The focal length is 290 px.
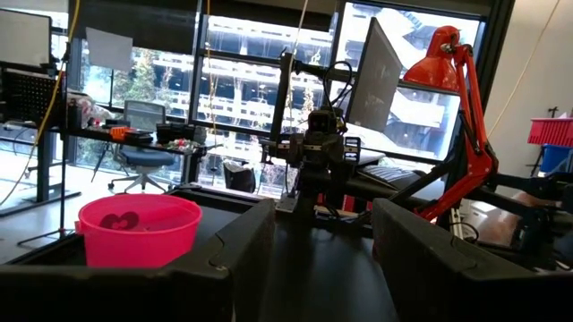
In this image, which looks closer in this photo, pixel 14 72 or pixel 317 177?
pixel 317 177

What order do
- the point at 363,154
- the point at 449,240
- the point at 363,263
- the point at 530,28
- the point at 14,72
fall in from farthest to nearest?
1. the point at 530,28
2. the point at 14,72
3. the point at 363,154
4. the point at 363,263
5. the point at 449,240

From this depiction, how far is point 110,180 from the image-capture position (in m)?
3.309

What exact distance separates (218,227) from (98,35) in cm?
331.7

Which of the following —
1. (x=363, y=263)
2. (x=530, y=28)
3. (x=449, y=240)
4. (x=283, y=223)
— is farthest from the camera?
(x=530, y=28)

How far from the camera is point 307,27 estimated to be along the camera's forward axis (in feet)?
11.006

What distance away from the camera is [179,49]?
134.30 inches

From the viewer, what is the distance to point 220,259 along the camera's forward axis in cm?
6.2

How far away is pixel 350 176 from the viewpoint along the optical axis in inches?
44.28

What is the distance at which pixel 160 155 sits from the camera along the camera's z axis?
3.050 metres

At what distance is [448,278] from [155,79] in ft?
12.868

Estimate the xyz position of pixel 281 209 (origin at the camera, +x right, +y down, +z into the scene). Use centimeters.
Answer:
(-2.0, 12.4, 78.6)

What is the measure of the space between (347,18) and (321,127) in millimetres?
3126

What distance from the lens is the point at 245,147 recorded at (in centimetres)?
354.8

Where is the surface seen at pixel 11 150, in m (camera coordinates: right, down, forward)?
(-3.166, -0.150, 3.273)

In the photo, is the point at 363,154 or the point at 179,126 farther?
the point at 179,126

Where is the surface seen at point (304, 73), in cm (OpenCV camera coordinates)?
(7.4, -42.4, 136.2)

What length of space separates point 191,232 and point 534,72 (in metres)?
3.695

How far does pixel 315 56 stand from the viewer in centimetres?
340.7

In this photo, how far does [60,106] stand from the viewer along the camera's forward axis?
76.43 inches

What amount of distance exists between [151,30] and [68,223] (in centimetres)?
232.4

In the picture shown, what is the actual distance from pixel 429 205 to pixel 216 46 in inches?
133.12
